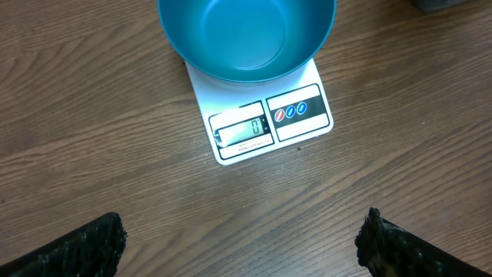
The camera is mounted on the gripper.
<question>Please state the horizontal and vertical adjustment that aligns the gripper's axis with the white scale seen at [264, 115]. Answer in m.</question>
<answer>Move the gripper 0.02 meters right and 0.04 meters down.</answer>
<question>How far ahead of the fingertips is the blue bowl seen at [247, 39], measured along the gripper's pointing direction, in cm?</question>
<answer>Looks like 25 centimeters.</answer>
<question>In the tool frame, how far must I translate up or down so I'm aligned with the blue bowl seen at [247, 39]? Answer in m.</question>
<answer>In the end effector's frame, the vertical correction needed to align with the blue bowl seen at [247, 39] is 0.05 meters up.</answer>
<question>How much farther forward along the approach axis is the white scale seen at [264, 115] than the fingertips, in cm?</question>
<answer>21 centimeters along the approach axis.</answer>
